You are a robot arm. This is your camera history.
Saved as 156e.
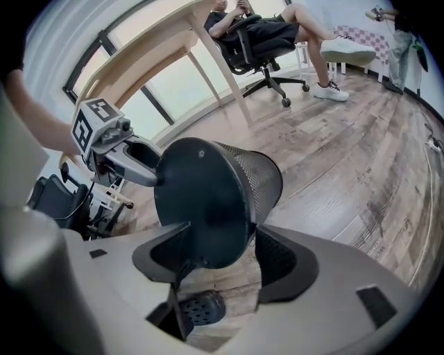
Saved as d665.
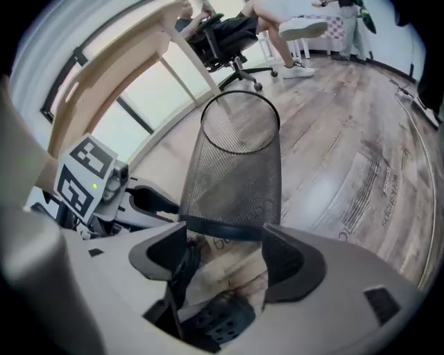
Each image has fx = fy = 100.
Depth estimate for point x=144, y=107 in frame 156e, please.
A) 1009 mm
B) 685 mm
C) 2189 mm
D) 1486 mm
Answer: A
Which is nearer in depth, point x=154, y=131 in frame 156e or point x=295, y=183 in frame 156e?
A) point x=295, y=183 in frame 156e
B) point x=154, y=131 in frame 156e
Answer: A
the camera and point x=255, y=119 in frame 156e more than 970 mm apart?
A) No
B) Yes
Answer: A
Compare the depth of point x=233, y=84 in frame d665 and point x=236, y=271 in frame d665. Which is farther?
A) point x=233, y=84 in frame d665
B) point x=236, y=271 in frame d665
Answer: A
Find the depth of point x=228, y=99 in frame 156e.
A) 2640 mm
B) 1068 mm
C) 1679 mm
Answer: B
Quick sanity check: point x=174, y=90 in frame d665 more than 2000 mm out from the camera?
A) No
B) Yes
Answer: A
